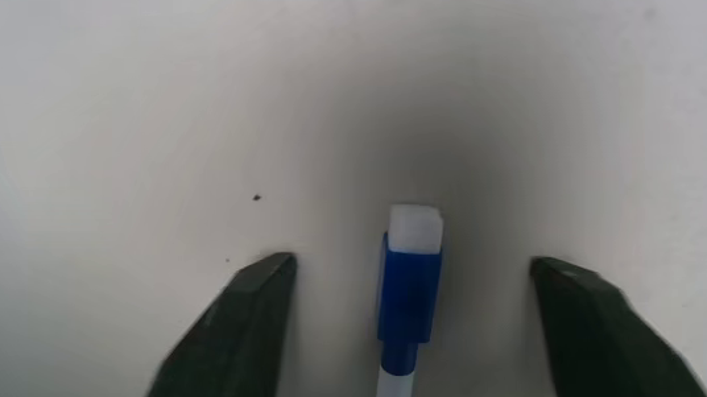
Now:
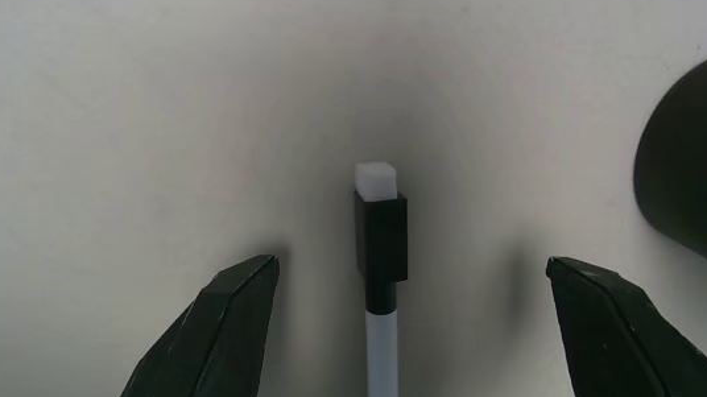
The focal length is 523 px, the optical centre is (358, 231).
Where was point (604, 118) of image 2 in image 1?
out of view
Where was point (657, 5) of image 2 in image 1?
out of view
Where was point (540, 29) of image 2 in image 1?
out of view
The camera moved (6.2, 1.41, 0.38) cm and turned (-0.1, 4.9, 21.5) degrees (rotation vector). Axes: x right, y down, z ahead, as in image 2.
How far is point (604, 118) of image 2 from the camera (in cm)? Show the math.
Same point in image 1: out of view, so can't triangulate
Estimated depth ≈ 14.1 cm
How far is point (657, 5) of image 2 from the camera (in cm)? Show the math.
Same point in image 1: out of view, so can't triangulate
Estimated depth ≈ 13.3 cm
